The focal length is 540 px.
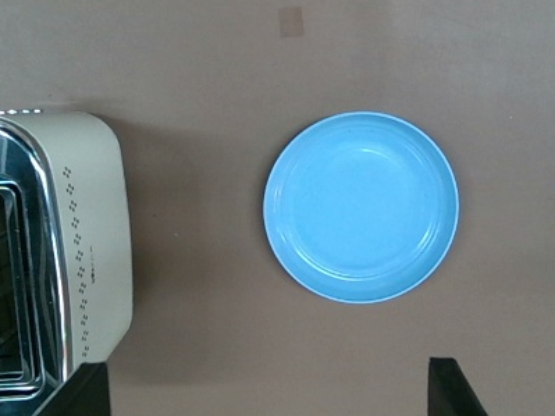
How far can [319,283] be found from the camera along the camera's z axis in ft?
1.85

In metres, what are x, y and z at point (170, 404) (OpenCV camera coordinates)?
(-0.117, 0.214, 0.613)

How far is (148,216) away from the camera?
1.873 feet

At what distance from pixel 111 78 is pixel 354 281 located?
323 mm

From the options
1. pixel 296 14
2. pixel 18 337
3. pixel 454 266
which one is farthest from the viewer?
pixel 454 266

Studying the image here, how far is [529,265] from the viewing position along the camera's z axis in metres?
0.57

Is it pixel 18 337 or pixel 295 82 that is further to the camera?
pixel 295 82

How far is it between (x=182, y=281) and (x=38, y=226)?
214mm

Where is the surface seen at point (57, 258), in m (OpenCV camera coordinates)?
(-0.157, 0.035, 0.399)

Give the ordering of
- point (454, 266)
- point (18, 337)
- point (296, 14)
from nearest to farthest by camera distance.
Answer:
point (18, 337)
point (296, 14)
point (454, 266)

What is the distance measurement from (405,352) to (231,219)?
0.787ft

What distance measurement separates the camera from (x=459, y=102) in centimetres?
54.0

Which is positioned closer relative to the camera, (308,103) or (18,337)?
(18,337)

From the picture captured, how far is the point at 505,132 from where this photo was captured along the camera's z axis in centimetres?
54.5

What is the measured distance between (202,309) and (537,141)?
397 millimetres

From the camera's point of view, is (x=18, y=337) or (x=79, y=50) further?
(x=79, y=50)

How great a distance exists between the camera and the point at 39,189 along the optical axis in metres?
0.39

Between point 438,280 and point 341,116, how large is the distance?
20.9 centimetres

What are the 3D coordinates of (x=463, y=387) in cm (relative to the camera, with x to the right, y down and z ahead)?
(4.5, 4.3, 13.1)

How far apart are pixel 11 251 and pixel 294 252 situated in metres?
0.26

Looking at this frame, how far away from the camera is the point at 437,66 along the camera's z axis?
533 mm

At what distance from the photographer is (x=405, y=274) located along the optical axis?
0.56 meters

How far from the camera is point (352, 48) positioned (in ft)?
1.74
